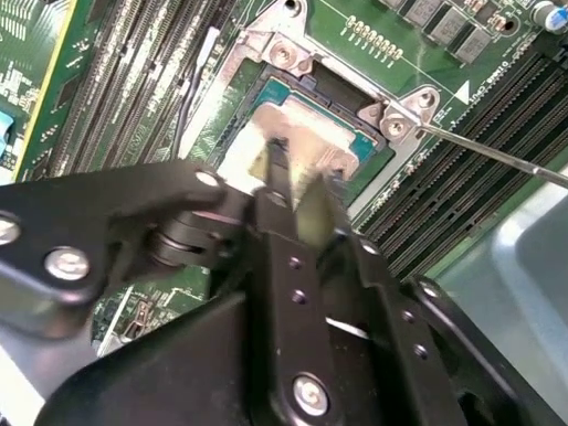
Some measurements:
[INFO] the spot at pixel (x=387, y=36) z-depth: 6 in
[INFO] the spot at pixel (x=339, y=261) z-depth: 5 in
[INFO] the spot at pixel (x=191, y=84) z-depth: 6 in
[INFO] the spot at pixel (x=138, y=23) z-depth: 5 in
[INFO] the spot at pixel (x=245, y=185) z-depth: 6 in
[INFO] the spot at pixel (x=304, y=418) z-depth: 2 in
